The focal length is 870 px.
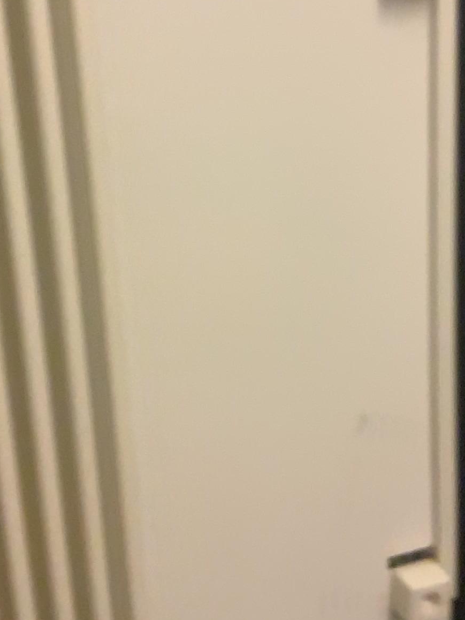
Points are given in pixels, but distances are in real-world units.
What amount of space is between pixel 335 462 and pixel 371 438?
2.6 inches

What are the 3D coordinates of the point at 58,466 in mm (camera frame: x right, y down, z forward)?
(-223, 200, 1139)

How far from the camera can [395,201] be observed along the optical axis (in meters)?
1.22

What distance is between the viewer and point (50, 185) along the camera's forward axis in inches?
39.2

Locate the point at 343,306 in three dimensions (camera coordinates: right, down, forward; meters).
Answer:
(0.16, -0.01, 1.24)

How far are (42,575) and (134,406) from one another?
24cm

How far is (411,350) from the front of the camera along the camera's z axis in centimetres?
130

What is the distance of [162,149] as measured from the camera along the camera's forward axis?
43.1 inches

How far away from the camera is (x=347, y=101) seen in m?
1.16

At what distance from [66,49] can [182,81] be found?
17 cm

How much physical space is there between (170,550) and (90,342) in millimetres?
361

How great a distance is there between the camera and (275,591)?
4.41ft

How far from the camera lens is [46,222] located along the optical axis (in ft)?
3.39

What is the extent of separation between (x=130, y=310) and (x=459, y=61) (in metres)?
0.60

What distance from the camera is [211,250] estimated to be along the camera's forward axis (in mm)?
1155

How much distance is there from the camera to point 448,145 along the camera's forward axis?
125 cm

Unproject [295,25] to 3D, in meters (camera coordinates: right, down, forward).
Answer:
(0.08, -0.37, 1.11)
